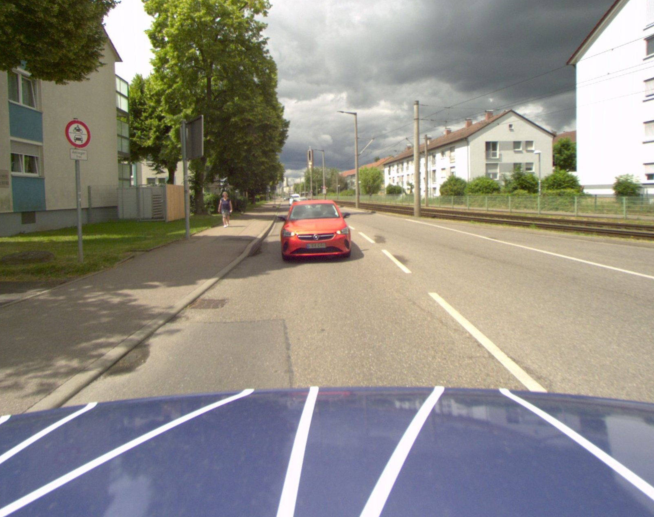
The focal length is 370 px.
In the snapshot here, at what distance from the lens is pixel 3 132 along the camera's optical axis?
39.3ft

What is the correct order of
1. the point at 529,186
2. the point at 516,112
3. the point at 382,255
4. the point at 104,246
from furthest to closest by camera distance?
the point at 516,112 > the point at 529,186 > the point at 104,246 > the point at 382,255

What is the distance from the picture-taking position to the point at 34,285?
701 centimetres

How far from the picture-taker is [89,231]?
14559 millimetres

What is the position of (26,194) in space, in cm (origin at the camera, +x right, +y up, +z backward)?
(-1132, 242, -1333)

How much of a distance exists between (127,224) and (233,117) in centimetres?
899

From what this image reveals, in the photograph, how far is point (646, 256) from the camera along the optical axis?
8829 millimetres

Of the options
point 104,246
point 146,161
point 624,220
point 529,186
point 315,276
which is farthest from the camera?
point 146,161

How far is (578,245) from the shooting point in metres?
10.7

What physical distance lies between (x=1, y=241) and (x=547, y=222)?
22850mm

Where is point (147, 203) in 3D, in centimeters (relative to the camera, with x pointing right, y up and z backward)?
(-938, 287, -1879)

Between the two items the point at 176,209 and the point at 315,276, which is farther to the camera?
the point at 176,209

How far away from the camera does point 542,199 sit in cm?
2283

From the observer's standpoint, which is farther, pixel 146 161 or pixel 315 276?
pixel 146 161

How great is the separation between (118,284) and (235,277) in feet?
7.30

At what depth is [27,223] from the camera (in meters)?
13.8

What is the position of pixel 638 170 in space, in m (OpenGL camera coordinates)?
(20.88, 5.96, -24.87)

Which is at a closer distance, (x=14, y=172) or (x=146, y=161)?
(x=14, y=172)

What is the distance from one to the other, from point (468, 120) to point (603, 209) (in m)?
37.8

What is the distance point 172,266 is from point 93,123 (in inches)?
550

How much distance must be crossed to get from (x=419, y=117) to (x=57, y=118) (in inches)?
708

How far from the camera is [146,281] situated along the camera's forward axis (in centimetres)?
738

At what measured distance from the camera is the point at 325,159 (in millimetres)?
65585
